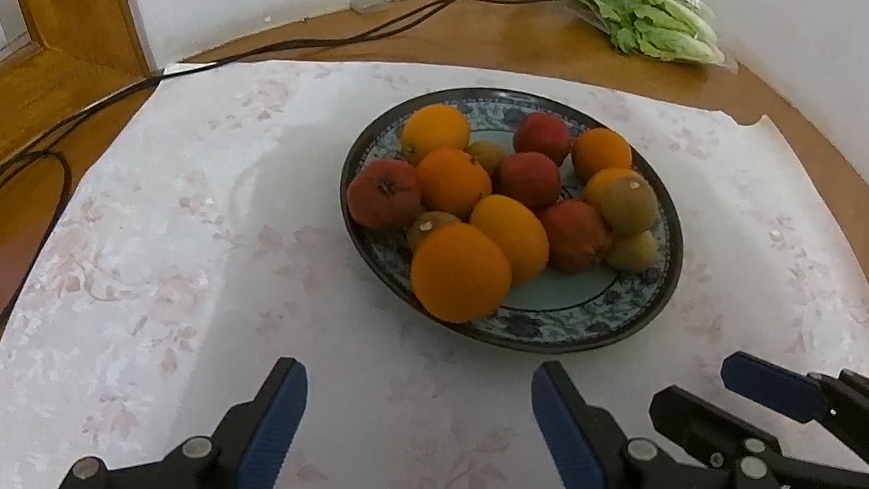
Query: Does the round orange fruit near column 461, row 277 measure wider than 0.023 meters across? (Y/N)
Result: Y
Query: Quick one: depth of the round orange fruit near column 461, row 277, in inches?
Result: 5.3 inches
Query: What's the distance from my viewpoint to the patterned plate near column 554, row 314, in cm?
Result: 16.8 centimeters
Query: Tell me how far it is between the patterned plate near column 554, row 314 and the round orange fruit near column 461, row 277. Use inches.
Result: 2.3 inches
